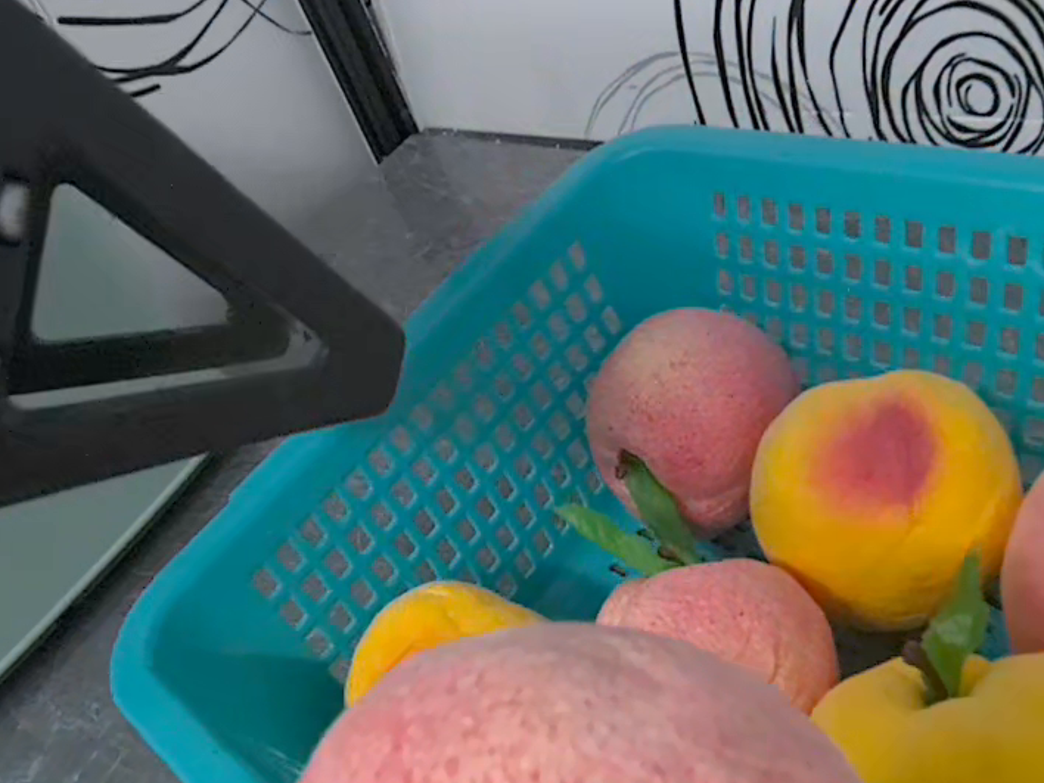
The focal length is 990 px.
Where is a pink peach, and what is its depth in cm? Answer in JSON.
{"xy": [690, 387], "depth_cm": 32.0}
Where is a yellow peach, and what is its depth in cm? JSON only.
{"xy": [888, 472], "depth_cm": 27.3}
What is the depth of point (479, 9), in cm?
64.4
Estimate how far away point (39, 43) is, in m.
0.124
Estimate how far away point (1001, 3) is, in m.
0.439
